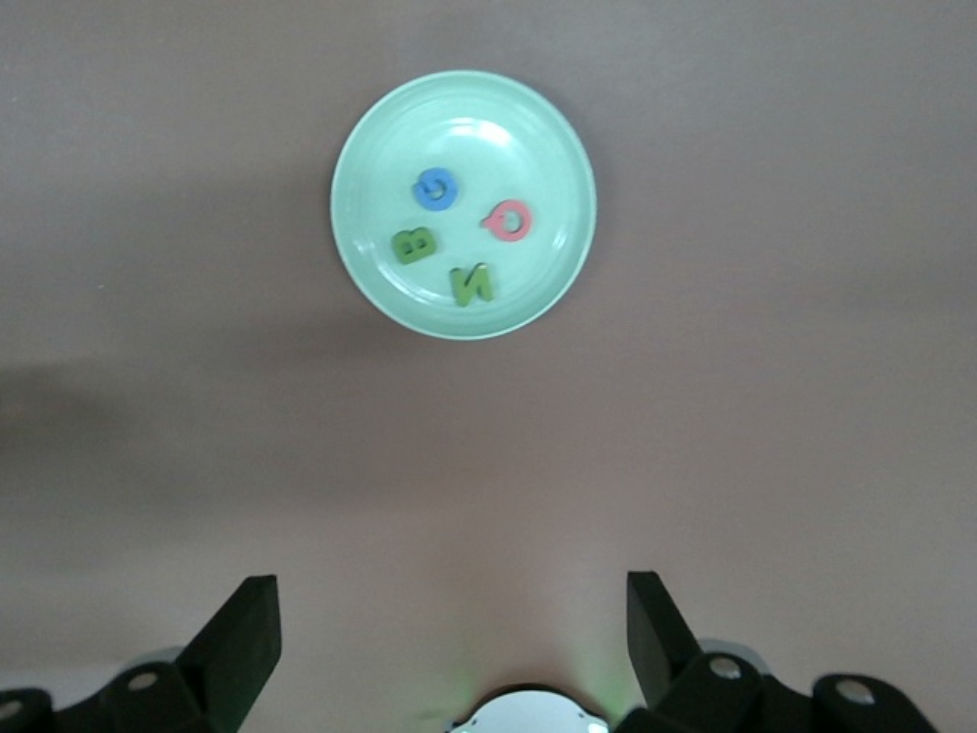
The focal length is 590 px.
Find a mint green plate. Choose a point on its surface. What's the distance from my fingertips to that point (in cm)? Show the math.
Where the fingertips would meet: at (453, 584), depth ≈ 16.4 cm
Mint green plate: at (480, 125), depth ≈ 43.9 cm
Ahead = object depth - fingertip depth = 43.9 - 16.4 = 27.5 cm
Right of the fingertips ≈ 0.2 cm
Down from the fingertips ≈ -24.1 cm
Straight-line distance = √(ahead² + right² + down²) = √(27.5² + 0.2² + (-24.1)²) = 36.6 cm
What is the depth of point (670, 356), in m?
0.520
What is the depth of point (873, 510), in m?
0.591
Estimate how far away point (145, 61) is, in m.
0.418
